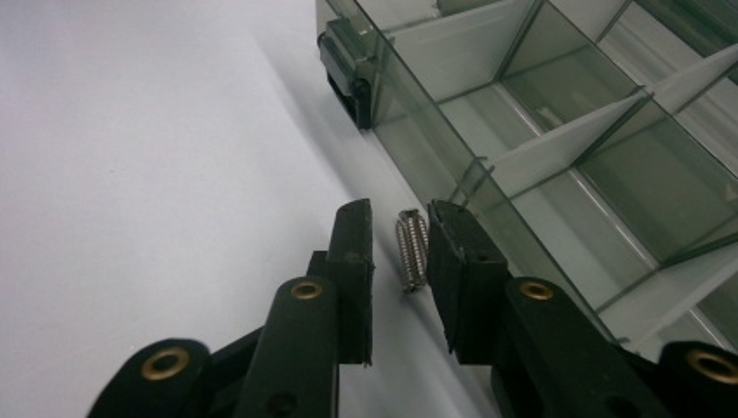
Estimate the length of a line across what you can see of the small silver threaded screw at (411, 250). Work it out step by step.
Physical size ≈ 2.6 cm
Opposite edges: (411, 209), (411, 289)
Size in the image = 289 - 209 = 80 px
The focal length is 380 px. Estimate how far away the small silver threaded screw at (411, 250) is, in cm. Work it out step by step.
Depth = focal length × physical size / size in the image = 380 × 2.6 / 80 = 12.3 cm
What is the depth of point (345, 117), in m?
0.15
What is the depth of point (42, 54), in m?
0.14
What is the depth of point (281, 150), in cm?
13.7
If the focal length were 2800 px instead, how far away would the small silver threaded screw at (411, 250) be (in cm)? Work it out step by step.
Depth = focal length × physical size / size in the image = 2800 × 2.6 / 80 = 91.0 cm
